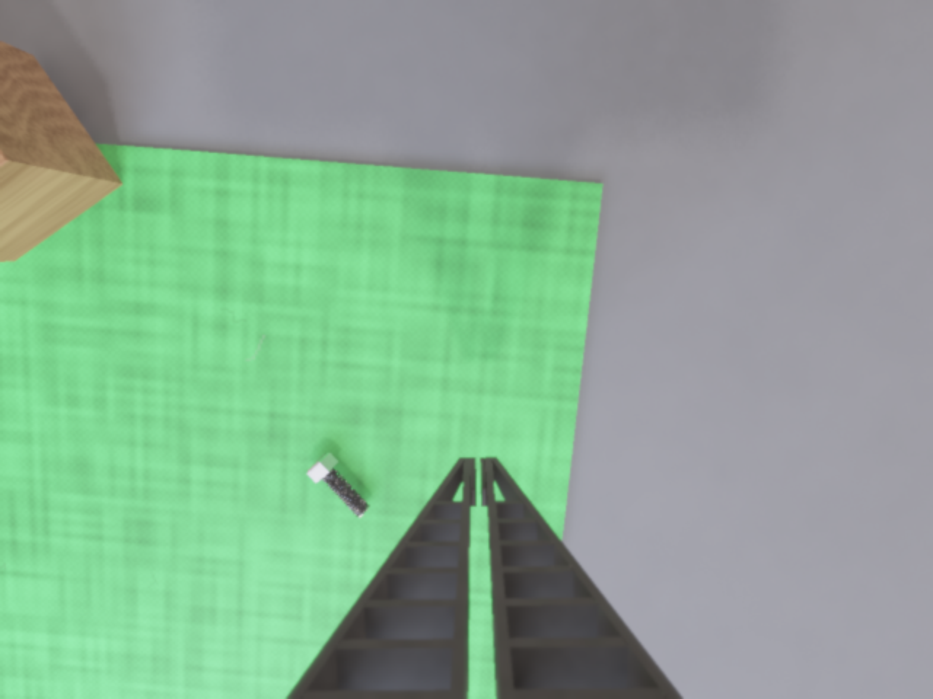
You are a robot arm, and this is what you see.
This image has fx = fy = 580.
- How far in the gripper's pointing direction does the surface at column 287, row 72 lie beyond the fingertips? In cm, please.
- 4 centimeters
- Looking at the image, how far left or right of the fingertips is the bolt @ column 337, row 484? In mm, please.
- left 45 millimeters
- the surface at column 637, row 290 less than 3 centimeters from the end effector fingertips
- no
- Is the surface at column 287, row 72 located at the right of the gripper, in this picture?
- no
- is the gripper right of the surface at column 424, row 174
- yes
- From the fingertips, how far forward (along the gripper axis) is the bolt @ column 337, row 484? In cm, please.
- 3 centimeters
